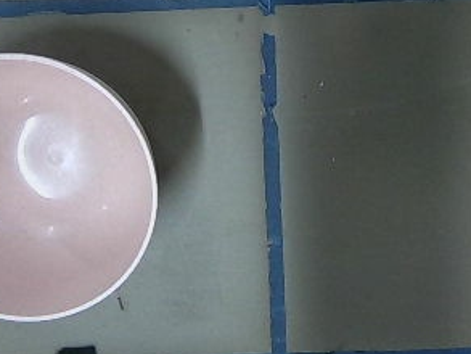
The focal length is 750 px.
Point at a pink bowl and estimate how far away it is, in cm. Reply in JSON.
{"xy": [21, 190], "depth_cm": 45.8}
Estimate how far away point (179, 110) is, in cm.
46.1
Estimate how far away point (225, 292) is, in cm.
48.1
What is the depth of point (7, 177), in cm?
45.6
